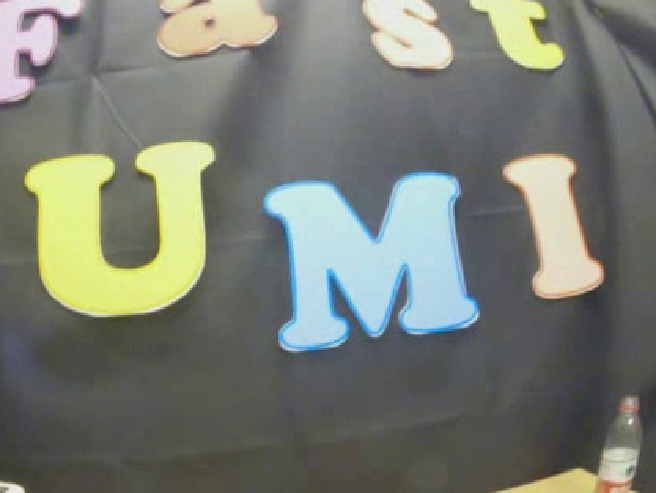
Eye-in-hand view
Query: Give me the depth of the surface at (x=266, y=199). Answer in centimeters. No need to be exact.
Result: approx. 90 cm
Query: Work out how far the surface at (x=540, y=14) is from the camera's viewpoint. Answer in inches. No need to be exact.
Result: approx. 46 in
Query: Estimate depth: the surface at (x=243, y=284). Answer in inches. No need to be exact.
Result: approx. 34 in
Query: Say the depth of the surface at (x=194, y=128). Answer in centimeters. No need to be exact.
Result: approx. 91 cm
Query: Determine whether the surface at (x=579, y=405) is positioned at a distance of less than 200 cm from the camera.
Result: yes
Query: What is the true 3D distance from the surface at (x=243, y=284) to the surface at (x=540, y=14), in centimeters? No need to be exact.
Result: approx. 113 cm
